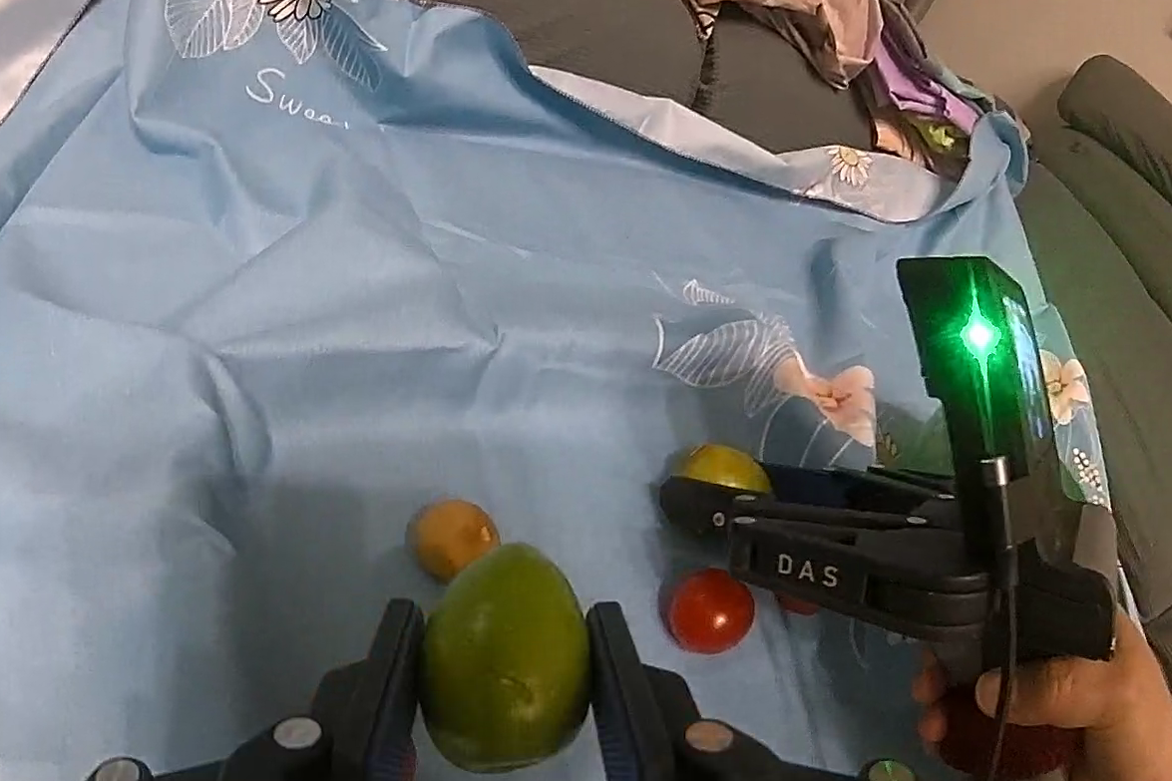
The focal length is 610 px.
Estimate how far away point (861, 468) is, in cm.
26.8
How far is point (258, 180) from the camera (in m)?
0.283
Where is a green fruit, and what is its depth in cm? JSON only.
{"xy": [506, 662], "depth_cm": 10.0}
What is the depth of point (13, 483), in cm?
13.5
